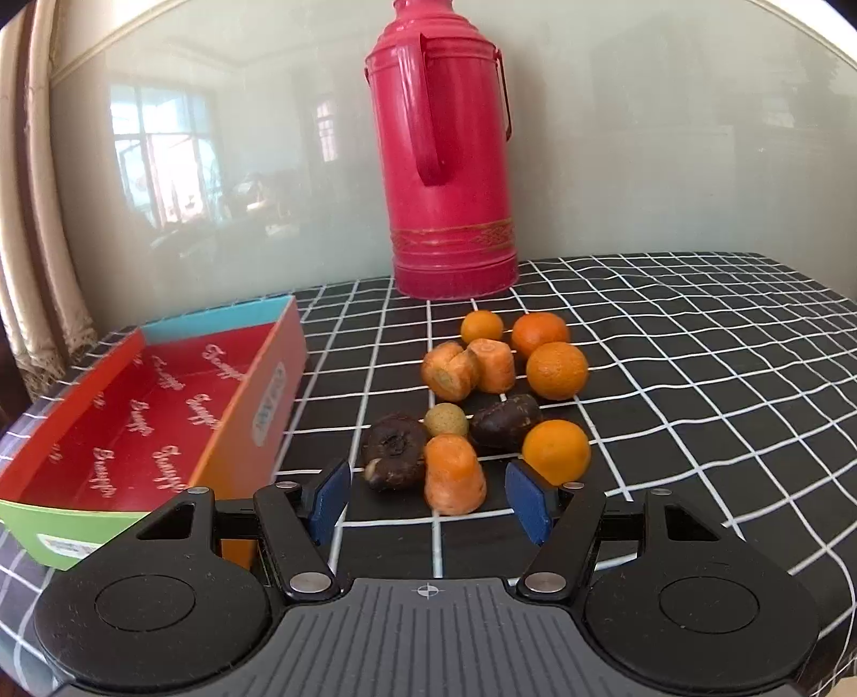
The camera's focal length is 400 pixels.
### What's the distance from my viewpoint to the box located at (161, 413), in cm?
about 27.1 cm

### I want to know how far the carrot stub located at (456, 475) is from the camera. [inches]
about 6.6 in

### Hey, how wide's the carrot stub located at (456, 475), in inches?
about 1.1 in

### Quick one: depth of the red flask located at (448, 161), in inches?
about 13.5 in

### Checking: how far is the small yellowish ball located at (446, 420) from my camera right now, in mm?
about 202 mm

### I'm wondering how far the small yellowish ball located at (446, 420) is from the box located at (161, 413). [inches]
about 9.3 in

